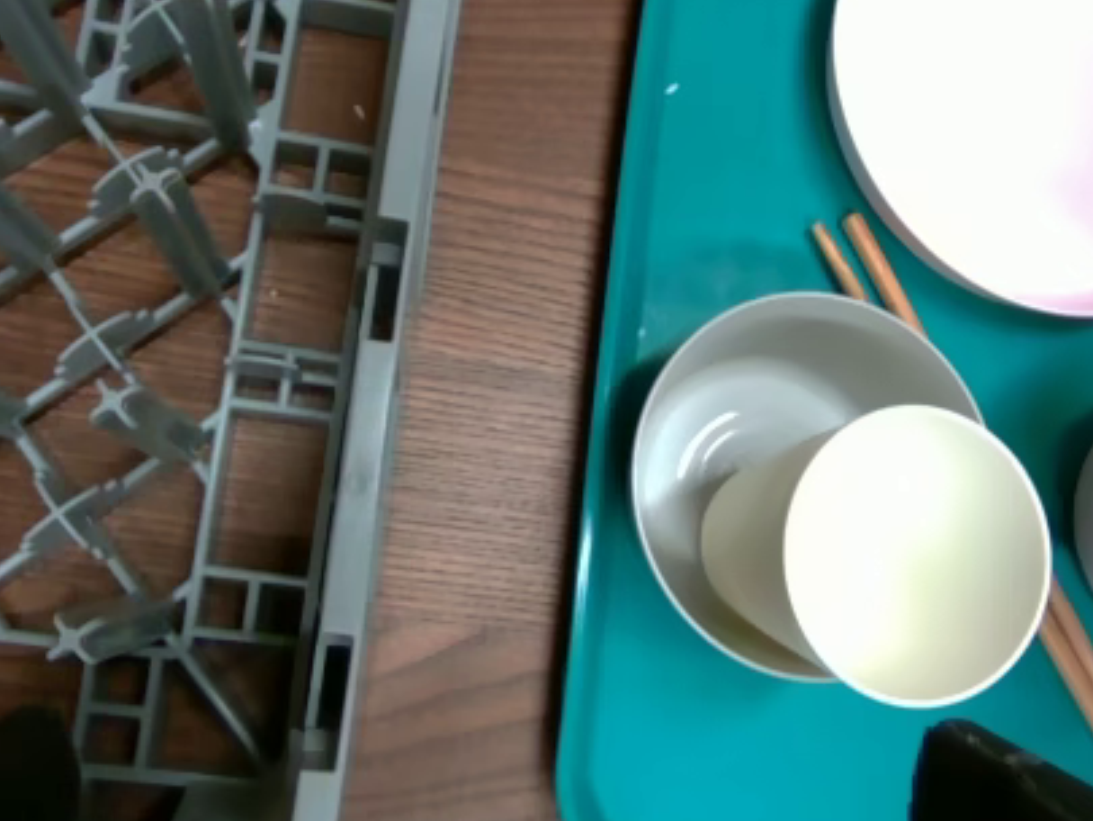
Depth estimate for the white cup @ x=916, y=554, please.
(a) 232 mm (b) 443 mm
(a)
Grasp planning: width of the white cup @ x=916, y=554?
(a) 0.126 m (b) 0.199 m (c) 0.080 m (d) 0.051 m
(c)
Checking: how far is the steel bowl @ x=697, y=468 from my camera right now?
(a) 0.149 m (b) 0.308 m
(b)
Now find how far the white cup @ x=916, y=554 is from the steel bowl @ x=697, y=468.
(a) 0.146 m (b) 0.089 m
(b)
